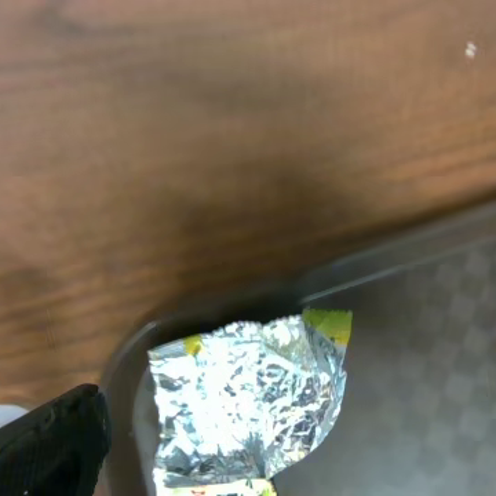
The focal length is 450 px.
**Question:** Compared with the jaws, is the silver foil wrapper on the left or the right?
(1) right
(2) left
**Answer:** (2) left

**Question:** Does the brown tray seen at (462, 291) appear on the right-hand side relative to the gripper?
(1) Yes
(2) No
**Answer:** (1) Yes

**Question:** Checking: how far is the brown tray from my camera right now?
(1) 231 millimeters
(2) 123 millimeters
**Answer:** (1) 231 millimeters

**Question:** how far ahead of the gripper tips is the silver foil wrapper along its axis
(1) 43 millimeters
(2) 154 millimeters
(3) 81 millimeters
**Answer:** (3) 81 millimeters

